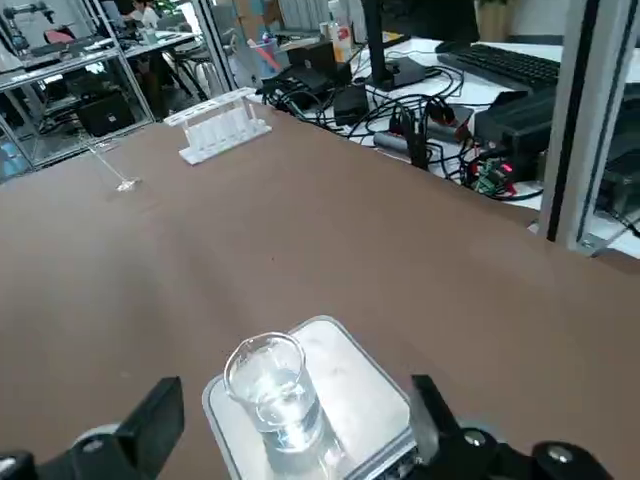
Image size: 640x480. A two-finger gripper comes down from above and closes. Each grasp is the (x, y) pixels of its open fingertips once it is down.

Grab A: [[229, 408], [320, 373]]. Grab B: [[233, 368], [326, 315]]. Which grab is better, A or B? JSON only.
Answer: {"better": "A", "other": "slips"}

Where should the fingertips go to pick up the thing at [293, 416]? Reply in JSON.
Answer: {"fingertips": [[218, 408], [322, 353]]}

